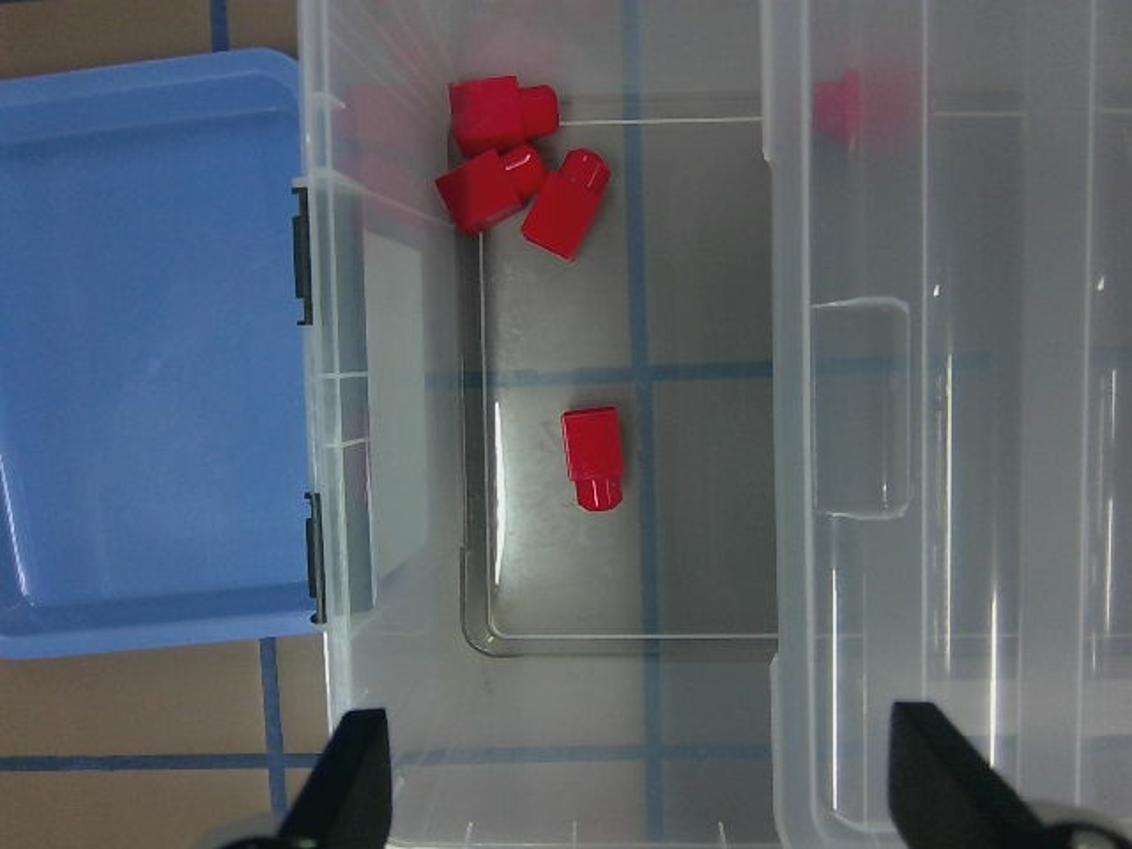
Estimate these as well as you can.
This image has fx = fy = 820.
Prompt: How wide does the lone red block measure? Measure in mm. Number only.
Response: 31

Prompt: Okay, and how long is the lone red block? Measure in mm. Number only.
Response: 58

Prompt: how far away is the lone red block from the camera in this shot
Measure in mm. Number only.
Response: 453

